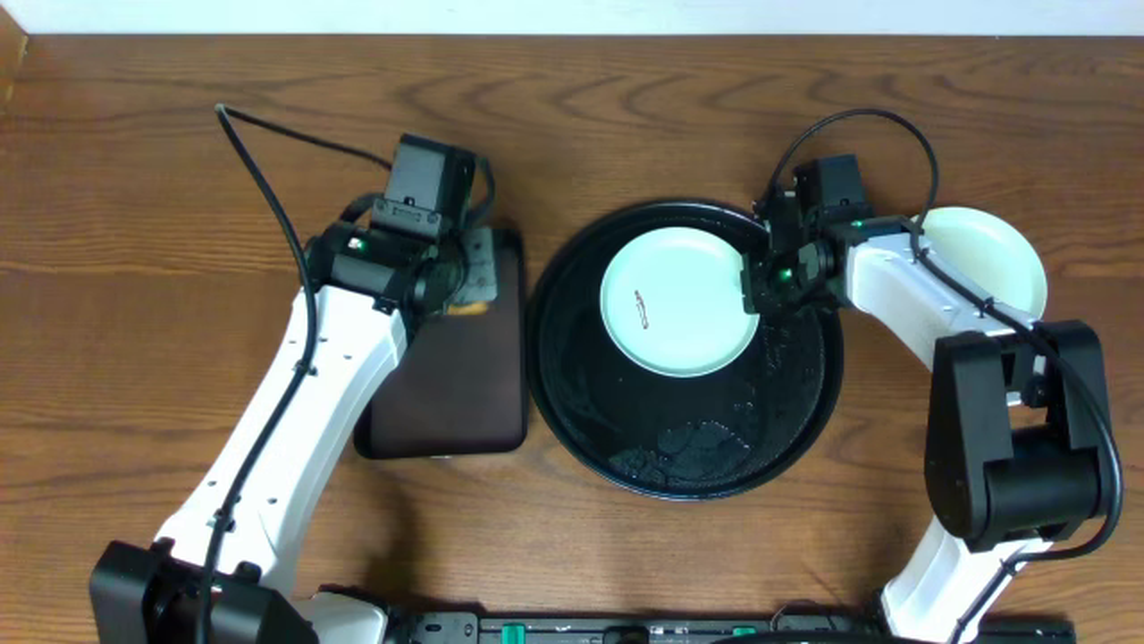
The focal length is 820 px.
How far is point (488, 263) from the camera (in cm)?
69.7
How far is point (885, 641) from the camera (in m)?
0.692
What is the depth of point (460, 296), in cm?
70.2
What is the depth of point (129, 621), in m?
0.406
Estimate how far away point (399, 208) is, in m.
0.572
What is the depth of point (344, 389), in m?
0.475
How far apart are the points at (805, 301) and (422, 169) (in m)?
0.437
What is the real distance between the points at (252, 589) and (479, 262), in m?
0.359
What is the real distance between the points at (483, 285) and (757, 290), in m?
0.305
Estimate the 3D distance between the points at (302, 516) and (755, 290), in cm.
53.6
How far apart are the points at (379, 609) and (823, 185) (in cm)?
53.7
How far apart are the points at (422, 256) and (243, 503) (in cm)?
18.7
